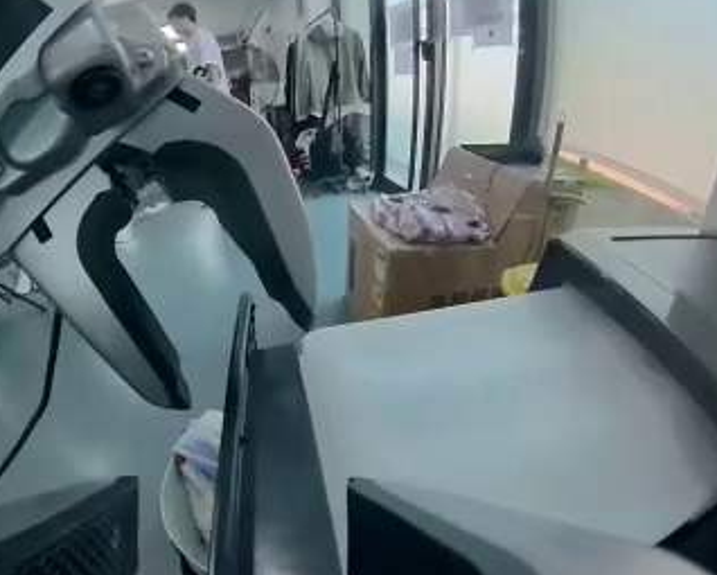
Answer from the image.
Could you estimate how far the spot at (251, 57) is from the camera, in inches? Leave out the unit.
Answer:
142.7
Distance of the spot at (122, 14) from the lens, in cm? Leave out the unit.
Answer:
8.7
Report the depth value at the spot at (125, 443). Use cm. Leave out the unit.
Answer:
91.0
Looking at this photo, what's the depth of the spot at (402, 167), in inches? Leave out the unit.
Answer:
112.6
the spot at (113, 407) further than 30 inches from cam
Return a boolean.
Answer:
True
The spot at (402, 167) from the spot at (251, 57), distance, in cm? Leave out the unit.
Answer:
249.6
